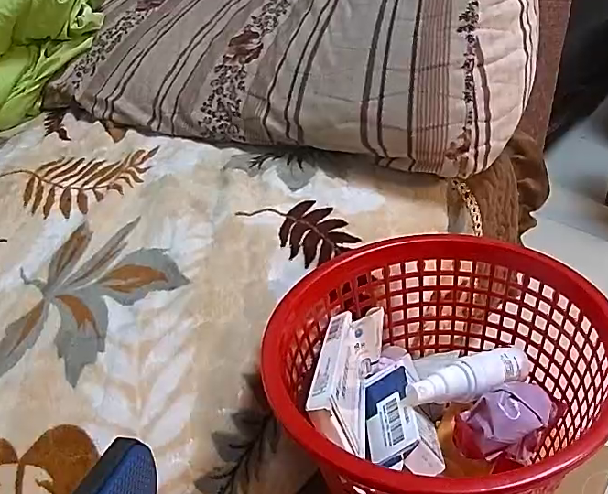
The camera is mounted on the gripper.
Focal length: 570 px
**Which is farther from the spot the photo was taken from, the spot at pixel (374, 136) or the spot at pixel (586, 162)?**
The spot at pixel (586, 162).

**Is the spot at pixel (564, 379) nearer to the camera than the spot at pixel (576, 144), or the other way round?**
The spot at pixel (564, 379).

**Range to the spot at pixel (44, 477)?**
26.1 cm.

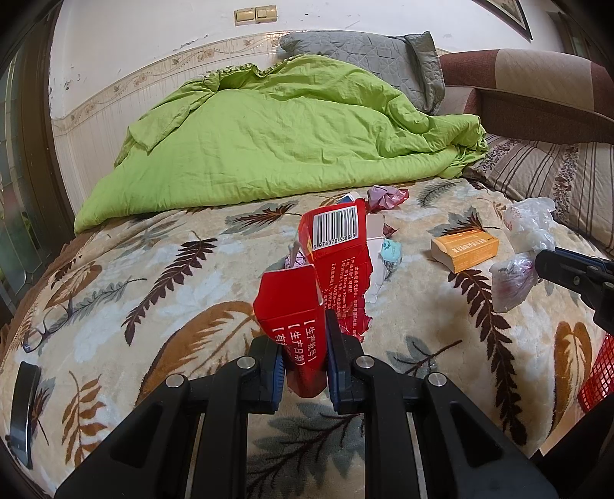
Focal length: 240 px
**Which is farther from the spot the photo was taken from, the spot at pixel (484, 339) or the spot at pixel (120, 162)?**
The spot at pixel (120, 162).

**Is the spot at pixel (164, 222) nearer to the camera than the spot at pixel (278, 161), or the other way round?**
The spot at pixel (164, 222).

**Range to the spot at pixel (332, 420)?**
12.9 cm.

